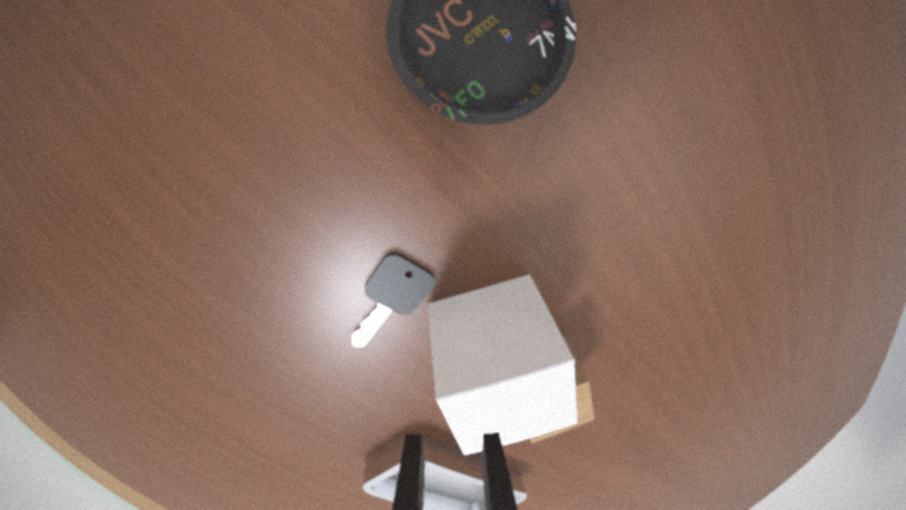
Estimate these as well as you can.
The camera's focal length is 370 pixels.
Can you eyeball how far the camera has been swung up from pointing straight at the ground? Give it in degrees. 29 deg
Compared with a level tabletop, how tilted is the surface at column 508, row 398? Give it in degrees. 0 deg
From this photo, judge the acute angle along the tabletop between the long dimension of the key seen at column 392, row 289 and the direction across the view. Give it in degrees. 53 deg
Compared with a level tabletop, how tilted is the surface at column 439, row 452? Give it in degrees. 90 deg
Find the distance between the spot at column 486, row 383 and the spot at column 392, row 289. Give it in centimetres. 7 centimetres
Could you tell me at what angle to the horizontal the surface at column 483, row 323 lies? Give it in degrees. 90 deg
